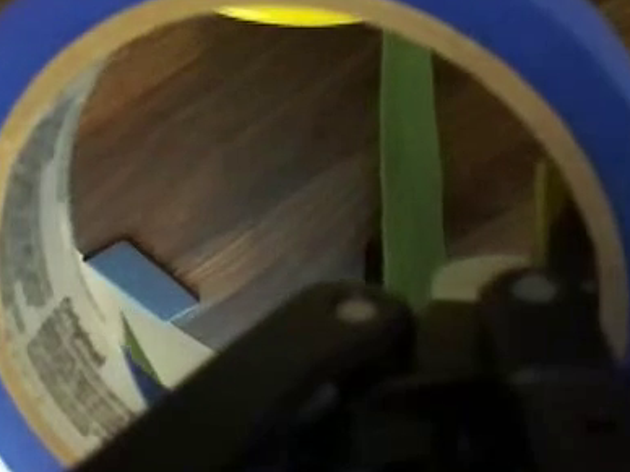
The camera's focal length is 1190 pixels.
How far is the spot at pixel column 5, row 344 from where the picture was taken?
16.8 cm

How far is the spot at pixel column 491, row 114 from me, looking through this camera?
46.1 cm

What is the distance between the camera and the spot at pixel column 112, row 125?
50.1 cm

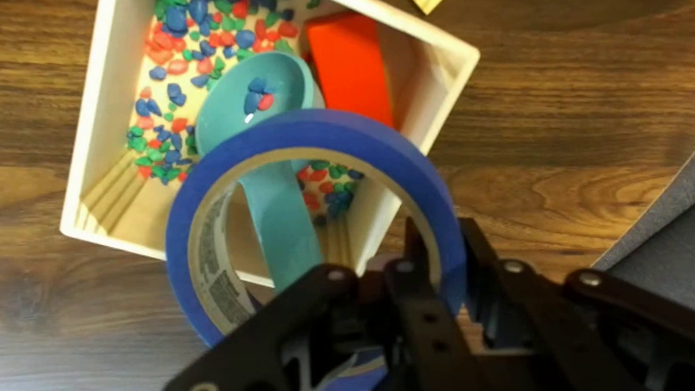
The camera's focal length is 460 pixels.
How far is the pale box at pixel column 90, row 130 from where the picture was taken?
17.5 cm

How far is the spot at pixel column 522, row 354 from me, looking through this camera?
9.6 cm

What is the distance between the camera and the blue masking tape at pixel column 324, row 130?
12.6 cm

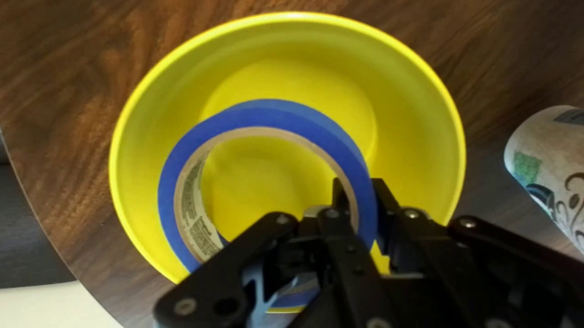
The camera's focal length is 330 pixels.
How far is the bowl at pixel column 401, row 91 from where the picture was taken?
17.4 cm

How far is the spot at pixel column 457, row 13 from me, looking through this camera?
19.2 cm

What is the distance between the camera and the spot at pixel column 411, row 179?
20.0 cm

